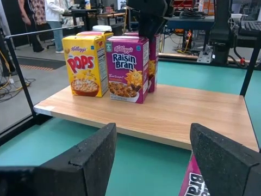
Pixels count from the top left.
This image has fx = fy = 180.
lateral correction for the pink box at (196, 182)	right: 1.0 inches
Cam view up-or-down from the gripper axis for the pink box at (196, 182)	down
